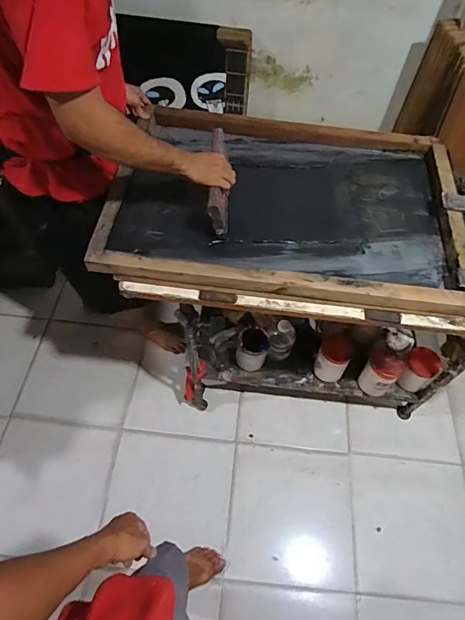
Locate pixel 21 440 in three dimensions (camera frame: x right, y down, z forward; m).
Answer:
(-0.748, 0.461, 1.517)

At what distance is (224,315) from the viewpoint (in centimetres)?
149.7

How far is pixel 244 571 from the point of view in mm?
1313

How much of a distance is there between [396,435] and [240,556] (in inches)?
27.25

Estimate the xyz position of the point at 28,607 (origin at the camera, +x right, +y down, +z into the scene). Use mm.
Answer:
(-201, 293, 430)

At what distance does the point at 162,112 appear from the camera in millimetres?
1168

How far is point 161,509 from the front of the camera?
1.377m

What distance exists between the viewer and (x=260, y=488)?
4.606 feet

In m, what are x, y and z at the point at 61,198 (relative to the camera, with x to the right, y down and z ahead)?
(-0.408, -0.268, 0.988)

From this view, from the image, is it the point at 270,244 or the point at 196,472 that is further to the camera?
the point at 196,472

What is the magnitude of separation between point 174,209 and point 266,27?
146.4 centimetres

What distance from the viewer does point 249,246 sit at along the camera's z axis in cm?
97.7

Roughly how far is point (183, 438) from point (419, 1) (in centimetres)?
207.5

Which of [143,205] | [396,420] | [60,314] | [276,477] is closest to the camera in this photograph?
[143,205]

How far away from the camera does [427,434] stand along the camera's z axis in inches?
60.89

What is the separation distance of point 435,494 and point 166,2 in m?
2.265

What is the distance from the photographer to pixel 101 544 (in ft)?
1.895

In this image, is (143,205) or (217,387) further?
(217,387)

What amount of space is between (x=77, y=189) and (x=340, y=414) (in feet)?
3.853

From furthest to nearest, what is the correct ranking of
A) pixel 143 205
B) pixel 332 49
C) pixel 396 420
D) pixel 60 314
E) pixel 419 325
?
pixel 332 49, pixel 60 314, pixel 396 420, pixel 143 205, pixel 419 325

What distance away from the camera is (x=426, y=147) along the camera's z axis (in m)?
1.163

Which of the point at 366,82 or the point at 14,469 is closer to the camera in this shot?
the point at 14,469

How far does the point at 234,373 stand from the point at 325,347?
33.2 centimetres
